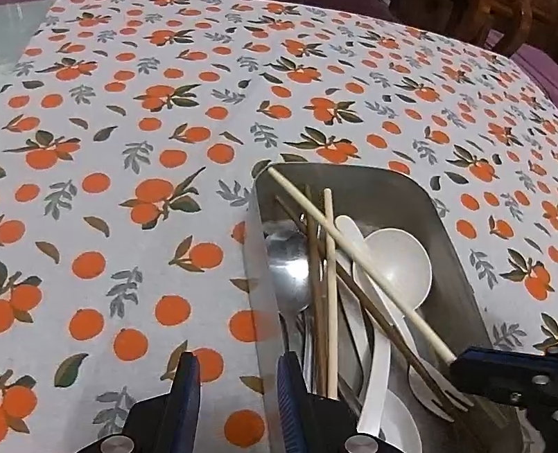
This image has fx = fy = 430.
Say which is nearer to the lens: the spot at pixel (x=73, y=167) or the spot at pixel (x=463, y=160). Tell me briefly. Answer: The spot at pixel (x=73, y=167) sits closer.
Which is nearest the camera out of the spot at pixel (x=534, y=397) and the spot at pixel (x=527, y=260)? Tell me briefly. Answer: The spot at pixel (x=534, y=397) is nearer the lens.
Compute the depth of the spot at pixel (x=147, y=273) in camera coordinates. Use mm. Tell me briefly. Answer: Approximately 257 mm.
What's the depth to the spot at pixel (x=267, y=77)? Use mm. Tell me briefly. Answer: Estimated at 437 mm.
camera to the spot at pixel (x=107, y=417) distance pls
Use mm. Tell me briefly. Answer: Looks like 194 mm.
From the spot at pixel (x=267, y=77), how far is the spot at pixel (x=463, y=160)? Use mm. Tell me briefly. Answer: Around 226 mm, point to point.
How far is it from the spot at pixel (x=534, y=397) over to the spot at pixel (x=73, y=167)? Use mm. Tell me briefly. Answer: 330 mm
